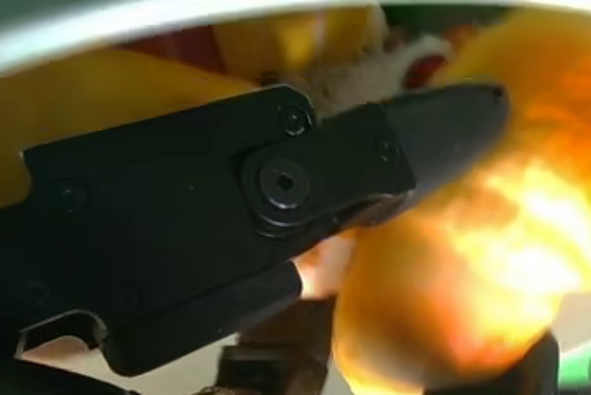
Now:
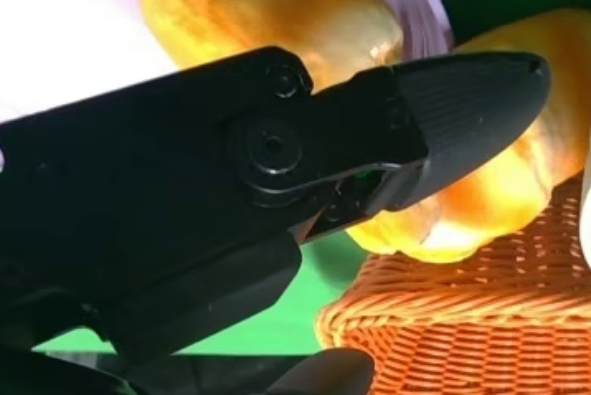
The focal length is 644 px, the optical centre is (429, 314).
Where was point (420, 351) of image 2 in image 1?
out of view
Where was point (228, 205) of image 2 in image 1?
on the gripper
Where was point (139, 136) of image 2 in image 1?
on the gripper
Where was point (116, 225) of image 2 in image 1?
on the gripper
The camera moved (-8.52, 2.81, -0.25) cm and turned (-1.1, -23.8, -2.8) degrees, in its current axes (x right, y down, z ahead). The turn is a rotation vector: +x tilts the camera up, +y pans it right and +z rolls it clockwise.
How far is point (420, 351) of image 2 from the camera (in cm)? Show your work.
Same point in image 1: out of view, so can't triangulate
Estimated depth ≈ 40.7 cm
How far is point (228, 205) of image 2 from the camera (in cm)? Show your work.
Same point in image 1: it moves with the camera, so can't triangulate
Estimated depth ≈ 7.8 cm
